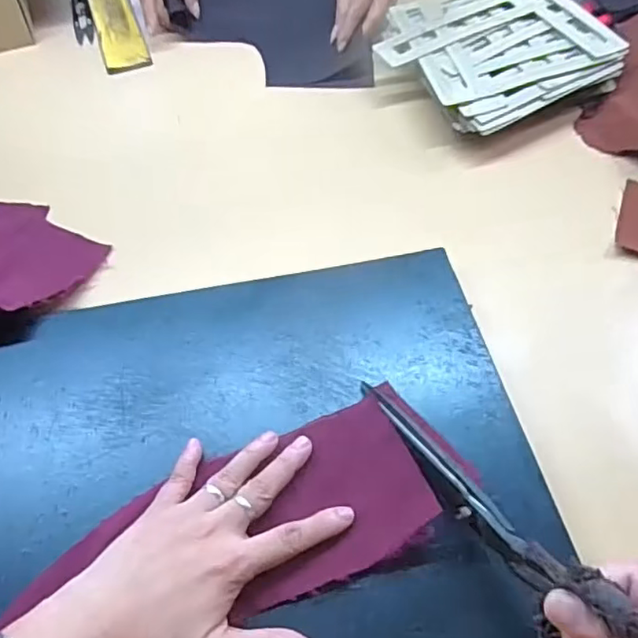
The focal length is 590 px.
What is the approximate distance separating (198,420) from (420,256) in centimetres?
20.9

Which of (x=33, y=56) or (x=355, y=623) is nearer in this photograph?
(x=355, y=623)

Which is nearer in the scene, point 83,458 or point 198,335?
point 83,458

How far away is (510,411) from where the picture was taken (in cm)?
39.9

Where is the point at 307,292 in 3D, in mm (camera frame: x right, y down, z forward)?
(-10, -19, 451)

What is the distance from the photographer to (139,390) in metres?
0.41

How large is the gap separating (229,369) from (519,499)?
0.677 ft

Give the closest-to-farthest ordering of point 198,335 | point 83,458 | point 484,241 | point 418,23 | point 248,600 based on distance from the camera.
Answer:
point 248,600, point 83,458, point 198,335, point 484,241, point 418,23

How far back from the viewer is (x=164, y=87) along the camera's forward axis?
0.62 meters

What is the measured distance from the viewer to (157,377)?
41.3 centimetres

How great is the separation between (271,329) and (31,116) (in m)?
0.37

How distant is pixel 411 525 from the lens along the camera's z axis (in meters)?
0.35

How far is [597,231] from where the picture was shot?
1.701ft

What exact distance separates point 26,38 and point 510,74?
1.648 feet

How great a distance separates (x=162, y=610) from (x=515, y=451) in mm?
235

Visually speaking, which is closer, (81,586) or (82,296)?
(81,586)

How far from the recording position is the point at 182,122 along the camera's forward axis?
1.980 feet

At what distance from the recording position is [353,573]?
1.108 feet

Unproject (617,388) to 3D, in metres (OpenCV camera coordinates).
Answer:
(0.211, 0.050, 0.437)

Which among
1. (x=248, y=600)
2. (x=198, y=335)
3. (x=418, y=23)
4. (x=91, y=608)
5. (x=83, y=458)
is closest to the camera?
(x=91, y=608)

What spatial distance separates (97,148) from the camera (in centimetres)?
58.2

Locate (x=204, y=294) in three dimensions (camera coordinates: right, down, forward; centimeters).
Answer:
(-8.8, -1.8, 45.1)

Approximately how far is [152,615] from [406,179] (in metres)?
0.40
